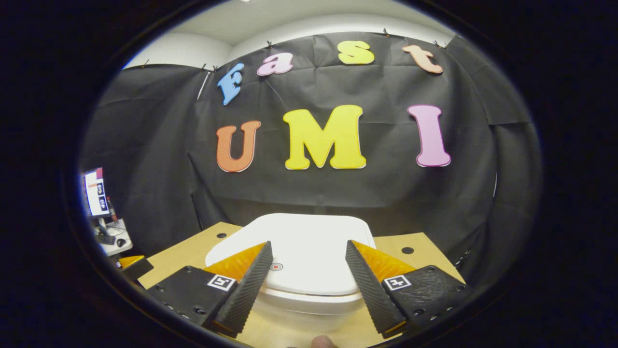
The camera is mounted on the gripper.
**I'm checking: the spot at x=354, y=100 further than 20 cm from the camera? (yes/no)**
yes

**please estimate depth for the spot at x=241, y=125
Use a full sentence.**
The camera is separated from the spot at x=241, y=125 by 71.3 cm.

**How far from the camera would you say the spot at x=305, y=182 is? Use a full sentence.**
In this image, the depth of the spot at x=305, y=182 is roughly 65.7 cm.

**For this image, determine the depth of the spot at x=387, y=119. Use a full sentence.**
In this image, the depth of the spot at x=387, y=119 is roughly 52.2 cm.

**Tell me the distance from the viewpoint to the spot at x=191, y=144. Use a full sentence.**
The depth of the spot at x=191, y=144 is 78.1 cm.

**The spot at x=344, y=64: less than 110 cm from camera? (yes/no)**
yes

